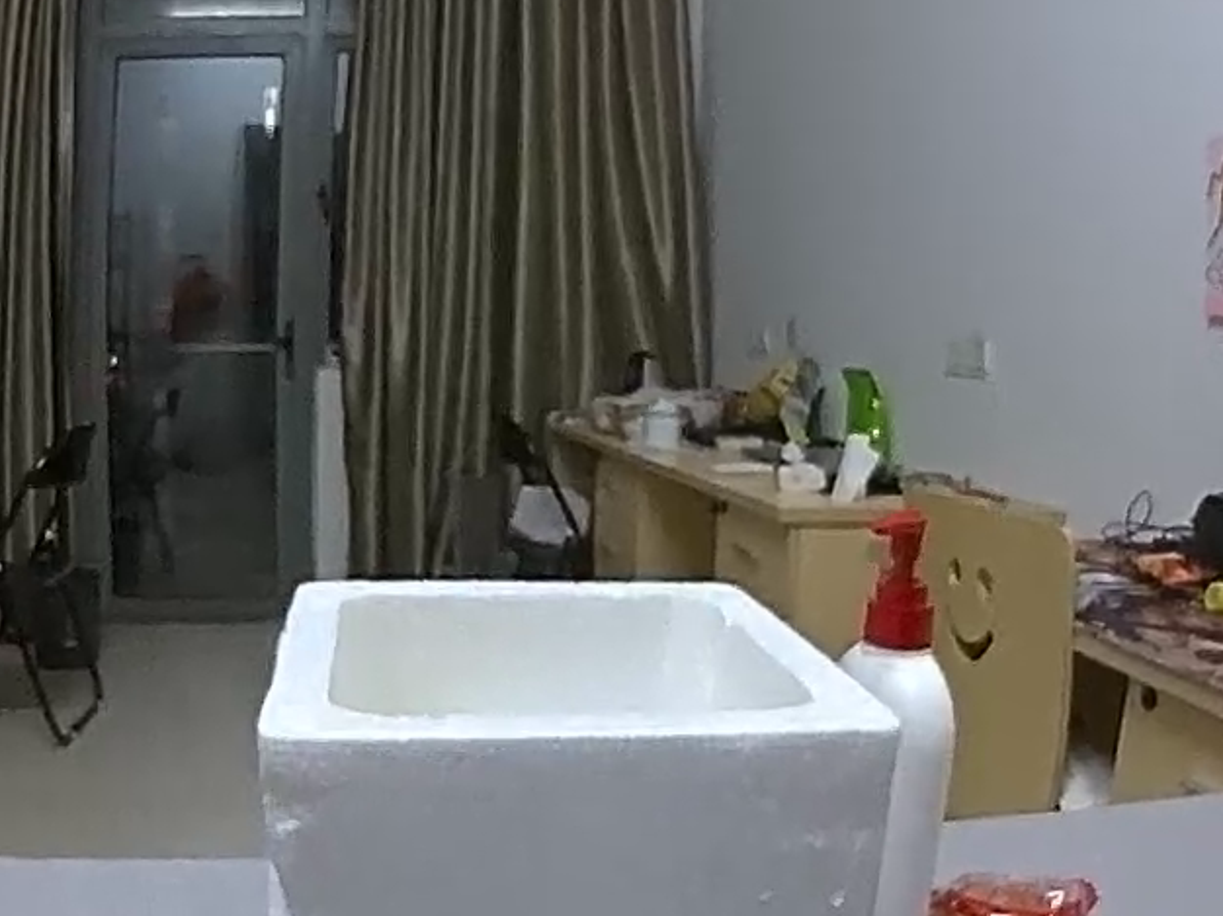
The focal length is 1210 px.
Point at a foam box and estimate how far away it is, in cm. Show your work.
Location: (575, 838)
Edges: (274, 897), (872, 897)
Apparent size = 872 − 274 = 598 px
Actual size ≈ 16.6 cm
Depth = focal length × actual size ÷ apparent size = 1210 × 16.6 ÷ 598 = 33.6 cm
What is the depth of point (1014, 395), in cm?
220.4
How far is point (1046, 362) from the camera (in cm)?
209.0
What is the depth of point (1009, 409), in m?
2.234
